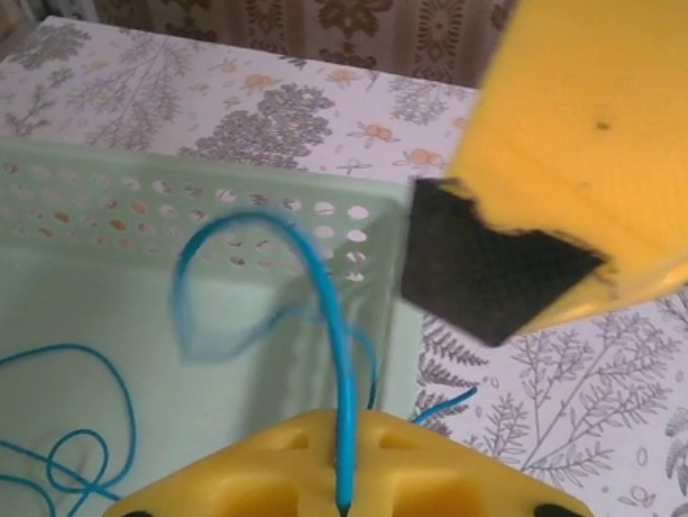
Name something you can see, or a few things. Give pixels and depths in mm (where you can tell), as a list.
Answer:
- pale green basket [61,178]: 275 mm
- rising strand [336,314]

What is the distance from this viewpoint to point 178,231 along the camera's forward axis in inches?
11.53

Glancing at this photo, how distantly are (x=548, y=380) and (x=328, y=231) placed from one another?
0.126m

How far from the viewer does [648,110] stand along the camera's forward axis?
7.0cm

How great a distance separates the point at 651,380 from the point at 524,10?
263 millimetres

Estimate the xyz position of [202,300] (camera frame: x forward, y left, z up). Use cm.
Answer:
(31.1, 7.3, -2.1)

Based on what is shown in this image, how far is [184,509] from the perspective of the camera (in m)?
0.066

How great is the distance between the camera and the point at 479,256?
7.0 centimetres

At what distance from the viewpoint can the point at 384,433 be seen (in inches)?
3.32

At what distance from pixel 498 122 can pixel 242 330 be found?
0.244 meters

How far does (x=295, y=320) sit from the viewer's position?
12.02 inches

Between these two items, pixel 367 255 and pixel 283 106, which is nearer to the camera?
pixel 367 255

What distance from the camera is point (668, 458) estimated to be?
0.272 metres

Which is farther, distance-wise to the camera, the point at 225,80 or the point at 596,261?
the point at 225,80

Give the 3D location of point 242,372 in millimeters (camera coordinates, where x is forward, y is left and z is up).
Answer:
(290, 48, -53)

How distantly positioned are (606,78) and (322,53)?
1.480 ft

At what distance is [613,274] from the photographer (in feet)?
0.219

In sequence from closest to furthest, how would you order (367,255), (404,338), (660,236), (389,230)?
(660,236)
(404,338)
(389,230)
(367,255)
